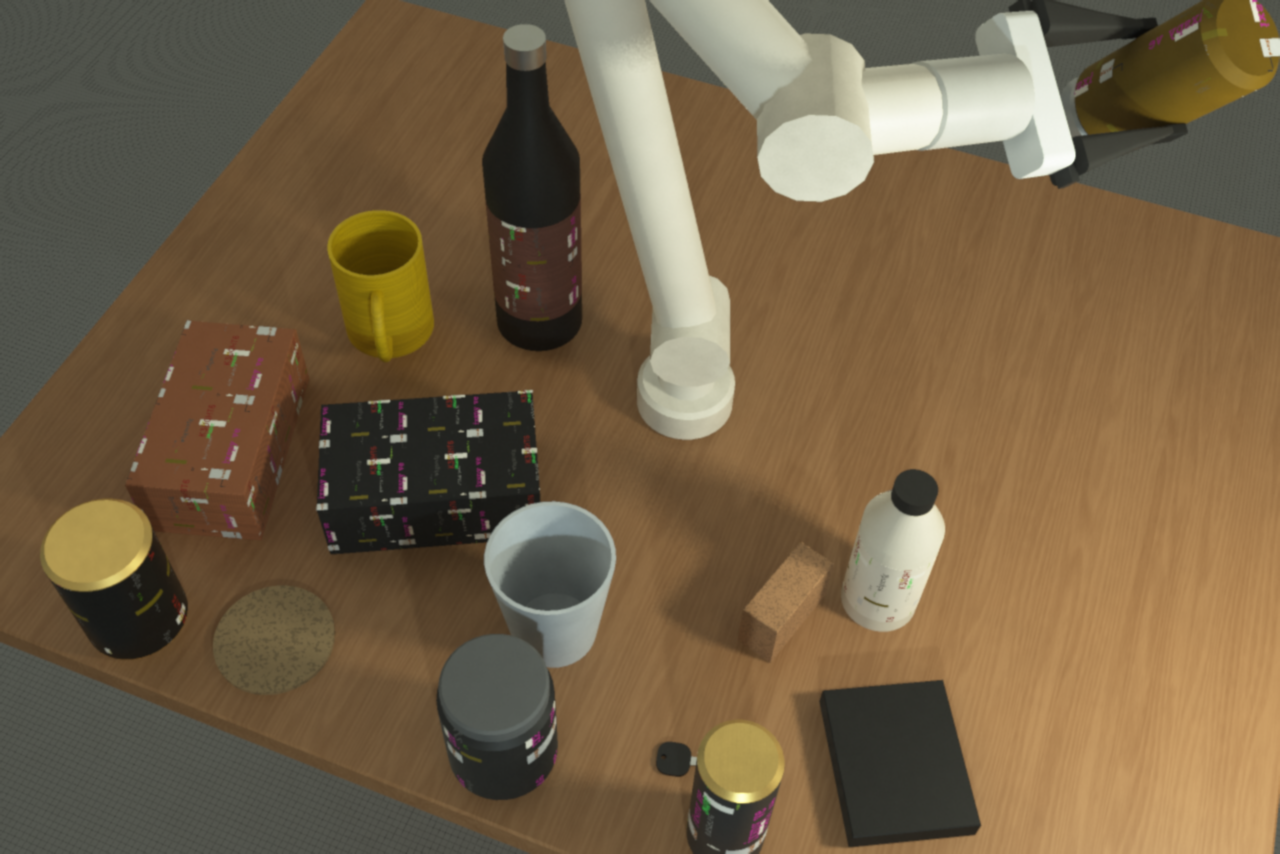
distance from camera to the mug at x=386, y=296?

approx. 109.8 centimetres

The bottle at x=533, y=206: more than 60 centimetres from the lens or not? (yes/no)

yes

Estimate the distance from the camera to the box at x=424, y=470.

approx. 101.3 centimetres

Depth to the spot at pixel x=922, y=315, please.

approx. 120.5 centimetres

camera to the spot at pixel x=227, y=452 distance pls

approx. 101.8 centimetres

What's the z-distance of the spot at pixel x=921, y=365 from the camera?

approx. 117.0 centimetres

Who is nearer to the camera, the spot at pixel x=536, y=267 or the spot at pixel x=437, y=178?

the spot at pixel x=536, y=267

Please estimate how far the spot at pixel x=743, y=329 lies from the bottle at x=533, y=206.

approx. 25.0 centimetres

